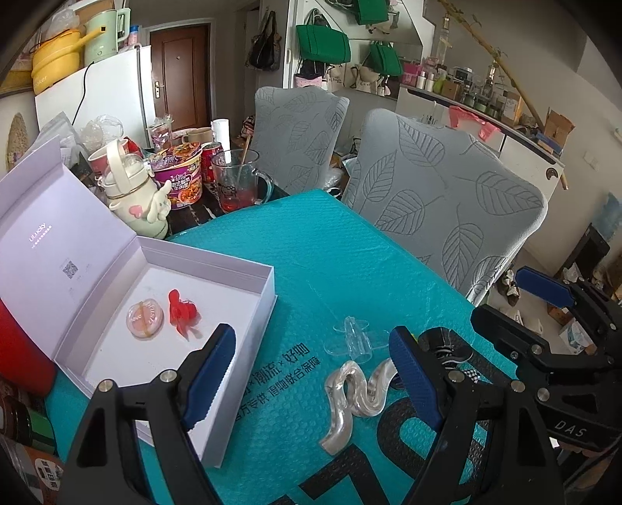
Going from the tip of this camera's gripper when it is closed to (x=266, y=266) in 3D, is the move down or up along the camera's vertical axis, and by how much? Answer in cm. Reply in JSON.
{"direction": "up", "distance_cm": 3.1}

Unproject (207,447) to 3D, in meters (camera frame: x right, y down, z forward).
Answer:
(-0.079, 0.144, 0.132)

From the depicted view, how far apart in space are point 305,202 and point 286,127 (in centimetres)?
47.6

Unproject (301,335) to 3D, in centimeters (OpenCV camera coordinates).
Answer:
(-0.9, 8.4, 26.9)

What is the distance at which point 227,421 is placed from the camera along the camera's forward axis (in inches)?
6.73

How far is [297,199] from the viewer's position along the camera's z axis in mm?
432

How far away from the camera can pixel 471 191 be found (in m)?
0.388

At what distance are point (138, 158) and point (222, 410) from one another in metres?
0.362

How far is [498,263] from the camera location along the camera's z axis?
36.7cm

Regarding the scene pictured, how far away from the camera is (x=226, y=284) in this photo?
30.3cm

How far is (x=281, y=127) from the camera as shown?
742 mm

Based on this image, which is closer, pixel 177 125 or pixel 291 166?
pixel 291 166

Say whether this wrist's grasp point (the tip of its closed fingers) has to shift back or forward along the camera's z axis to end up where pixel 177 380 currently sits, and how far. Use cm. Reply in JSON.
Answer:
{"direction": "back", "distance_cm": 6.3}

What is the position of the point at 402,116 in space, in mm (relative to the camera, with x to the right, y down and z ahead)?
(213, -336, 444)

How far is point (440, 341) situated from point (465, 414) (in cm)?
20.6

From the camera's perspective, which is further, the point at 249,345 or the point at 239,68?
the point at 239,68

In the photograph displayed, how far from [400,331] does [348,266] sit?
0.242 meters

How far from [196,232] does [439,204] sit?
1.531 feet

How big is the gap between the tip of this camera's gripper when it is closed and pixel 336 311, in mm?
169

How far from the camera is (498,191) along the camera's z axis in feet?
1.133

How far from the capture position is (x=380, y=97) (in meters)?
1.671

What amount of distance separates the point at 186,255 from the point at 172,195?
210 millimetres

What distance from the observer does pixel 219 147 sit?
477mm

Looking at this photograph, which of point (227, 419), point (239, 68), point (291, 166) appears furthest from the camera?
point (239, 68)

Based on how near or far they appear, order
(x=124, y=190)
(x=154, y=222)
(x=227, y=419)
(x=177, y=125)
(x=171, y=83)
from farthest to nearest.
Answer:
(x=177, y=125) → (x=171, y=83) → (x=154, y=222) → (x=124, y=190) → (x=227, y=419)

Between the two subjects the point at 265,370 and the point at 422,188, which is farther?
the point at 422,188

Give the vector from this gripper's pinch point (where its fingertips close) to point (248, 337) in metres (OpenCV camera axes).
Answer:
(-0.057, 0.035, 0.080)
